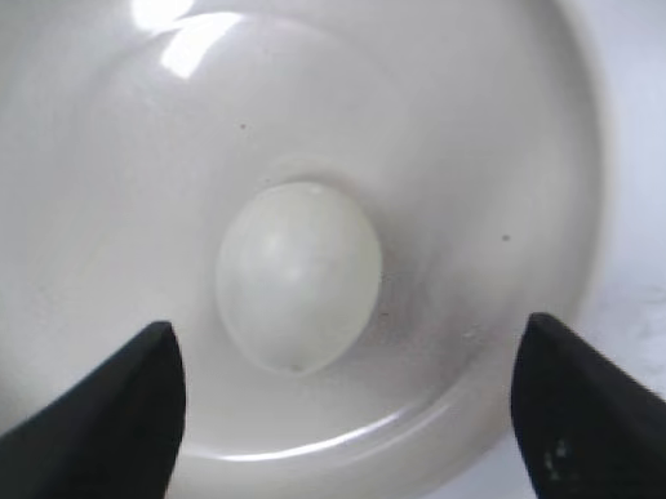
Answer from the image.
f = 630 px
> Would you say the egg at pixel (300, 276) sits under 90 mm away from the camera?
(1) Yes
(2) No
2
> Would you say the plate floor at pixel (88, 172) sits under 110 mm away from the camera?
(1) No
(2) Yes
1
> Would you say the surface at (306, 30) sits under 110 mm away from the camera?
(1) No
(2) Yes
1
